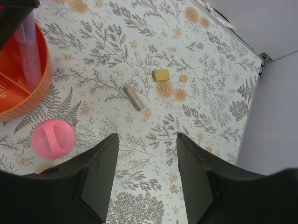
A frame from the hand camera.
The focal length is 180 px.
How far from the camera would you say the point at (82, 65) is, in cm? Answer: 32.4cm
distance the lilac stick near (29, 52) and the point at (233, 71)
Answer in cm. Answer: 44.4cm
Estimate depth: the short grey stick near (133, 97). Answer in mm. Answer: 337mm
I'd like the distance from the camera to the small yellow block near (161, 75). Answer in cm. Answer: 37.2cm
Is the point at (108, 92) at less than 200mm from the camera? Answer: Nope
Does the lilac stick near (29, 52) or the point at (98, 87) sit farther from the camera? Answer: The point at (98, 87)
